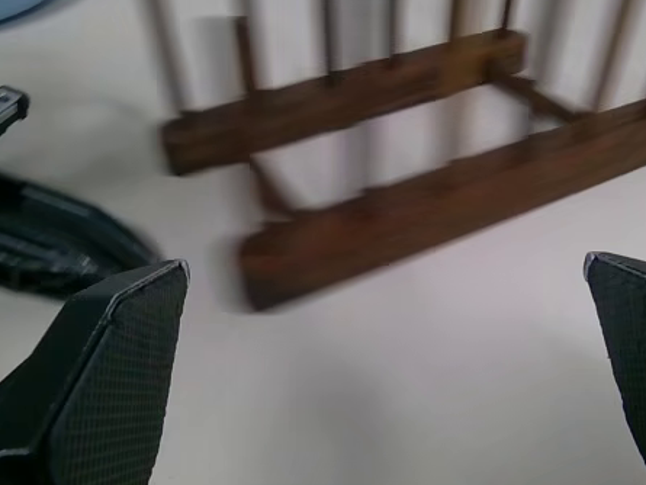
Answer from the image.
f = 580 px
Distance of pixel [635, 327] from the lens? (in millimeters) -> 86 mm or so.
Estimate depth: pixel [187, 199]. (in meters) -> Close to 0.251 m.
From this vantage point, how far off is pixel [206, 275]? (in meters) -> Depth: 0.212 m.
